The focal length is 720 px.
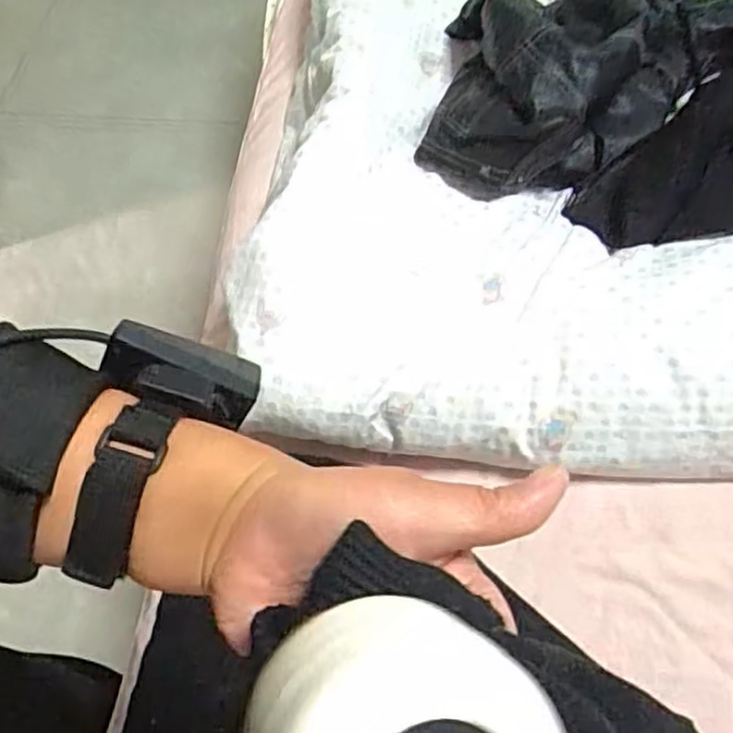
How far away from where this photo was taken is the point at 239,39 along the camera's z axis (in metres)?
1.618

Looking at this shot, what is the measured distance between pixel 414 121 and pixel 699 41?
34.3 cm

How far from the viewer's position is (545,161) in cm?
67.4

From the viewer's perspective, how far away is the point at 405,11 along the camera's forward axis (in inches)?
32.38

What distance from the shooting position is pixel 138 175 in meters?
1.516

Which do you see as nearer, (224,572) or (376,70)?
(224,572)

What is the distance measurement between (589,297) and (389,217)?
19.9 centimetres

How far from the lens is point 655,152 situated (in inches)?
27.80

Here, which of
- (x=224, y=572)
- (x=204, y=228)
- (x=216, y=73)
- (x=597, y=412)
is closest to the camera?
(x=224, y=572)

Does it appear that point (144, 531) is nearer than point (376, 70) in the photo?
Yes

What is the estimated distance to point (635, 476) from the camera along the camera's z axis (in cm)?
66.8

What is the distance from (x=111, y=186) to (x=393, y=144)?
90.6cm

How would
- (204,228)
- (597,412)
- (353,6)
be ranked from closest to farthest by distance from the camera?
1. (597,412)
2. (353,6)
3. (204,228)

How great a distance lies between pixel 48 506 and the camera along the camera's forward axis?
0.895 feet

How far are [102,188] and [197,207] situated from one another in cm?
21.9

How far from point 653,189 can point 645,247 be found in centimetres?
6.0

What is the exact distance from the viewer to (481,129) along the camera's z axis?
69.5 cm

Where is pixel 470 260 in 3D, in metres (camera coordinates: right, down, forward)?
(0.097, -0.100, 0.672)

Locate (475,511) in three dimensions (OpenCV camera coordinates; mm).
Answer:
(38, 51, 258)

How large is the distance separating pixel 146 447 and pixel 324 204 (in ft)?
1.440

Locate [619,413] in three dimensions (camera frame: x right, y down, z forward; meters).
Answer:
(0.214, 0.039, 0.623)

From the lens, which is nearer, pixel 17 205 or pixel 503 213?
pixel 503 213

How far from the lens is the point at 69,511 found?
27.5 cm
